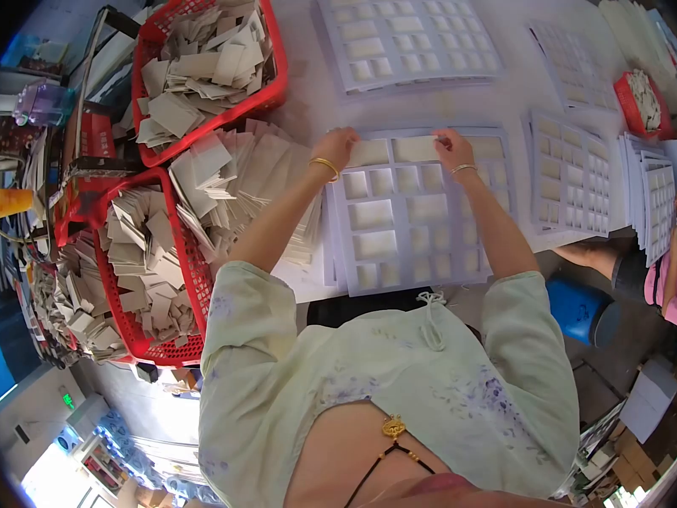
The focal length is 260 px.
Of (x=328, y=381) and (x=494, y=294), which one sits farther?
(x=494, y=294)

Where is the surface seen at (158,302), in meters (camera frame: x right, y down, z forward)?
(-0.510, 0.135, 0.599)

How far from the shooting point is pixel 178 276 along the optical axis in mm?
587

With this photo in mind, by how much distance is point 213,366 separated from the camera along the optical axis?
232mm

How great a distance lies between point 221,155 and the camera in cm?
40.4

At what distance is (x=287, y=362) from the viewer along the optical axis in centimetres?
27.7

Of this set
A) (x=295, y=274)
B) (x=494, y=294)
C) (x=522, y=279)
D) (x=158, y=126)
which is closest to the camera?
(x=522, y=279)

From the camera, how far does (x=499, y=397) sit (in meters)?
0.198

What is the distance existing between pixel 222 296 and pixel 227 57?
518 mm

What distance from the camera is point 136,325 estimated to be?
615 millimetres

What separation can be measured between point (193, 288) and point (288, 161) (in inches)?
13.59

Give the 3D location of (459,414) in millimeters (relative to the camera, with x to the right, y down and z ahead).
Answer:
(118, 159, 201)

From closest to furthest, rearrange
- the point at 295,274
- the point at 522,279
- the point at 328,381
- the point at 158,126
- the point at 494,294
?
the point at 328,381
the point at 522,279
the point at 494,294
the point at 158,126
the point at 295,274

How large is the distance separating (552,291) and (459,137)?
130.0 centimetres

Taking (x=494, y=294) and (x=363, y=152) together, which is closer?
(x=494, y=294)

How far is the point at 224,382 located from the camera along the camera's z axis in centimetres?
21.7

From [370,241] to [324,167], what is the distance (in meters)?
0.195

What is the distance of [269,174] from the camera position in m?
0.508

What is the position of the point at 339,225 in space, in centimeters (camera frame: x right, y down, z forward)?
(0.1, -6.1, 55.1)

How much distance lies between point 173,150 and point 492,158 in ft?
2.326

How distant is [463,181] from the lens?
0.424m

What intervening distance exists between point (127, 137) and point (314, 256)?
70.1cm

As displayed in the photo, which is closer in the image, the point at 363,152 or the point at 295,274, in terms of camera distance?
the point at 363,152
